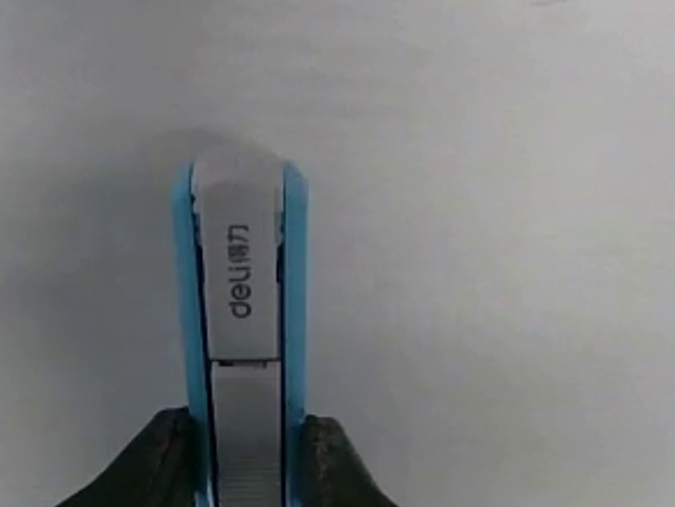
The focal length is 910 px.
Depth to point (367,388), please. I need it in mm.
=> Approximately 167 mm.
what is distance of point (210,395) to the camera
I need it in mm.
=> Approximately 132 mm.
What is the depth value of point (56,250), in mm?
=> Approximately 144 mm.
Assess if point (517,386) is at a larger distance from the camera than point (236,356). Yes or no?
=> Yes.
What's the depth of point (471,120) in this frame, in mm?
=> Approximately 148 mm.
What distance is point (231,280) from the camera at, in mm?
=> Approximately 126 mm.
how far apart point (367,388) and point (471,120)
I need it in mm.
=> Approximately 52 mm.
